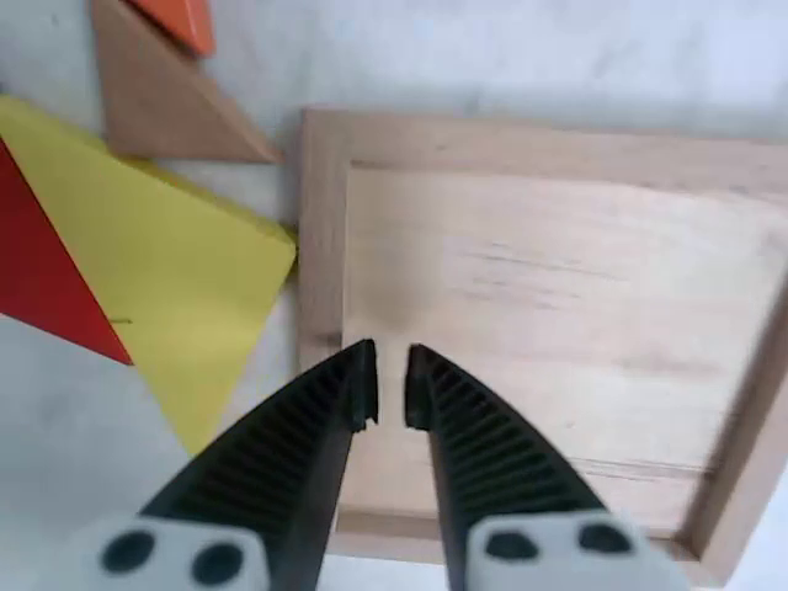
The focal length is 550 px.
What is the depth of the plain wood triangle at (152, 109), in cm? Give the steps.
True size ≈ 2.8 cm
Edge pixels: (113, 147), (198, 67)
Size in the image = √((198 - 113)² + (147 - 67)²) = 117 px
Distance = focal length · true size / size in the image = 550 · 2.8 / 117 = 13.2 cm
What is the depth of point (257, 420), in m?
0.103
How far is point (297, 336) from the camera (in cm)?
15.3
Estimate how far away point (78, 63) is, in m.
0.126
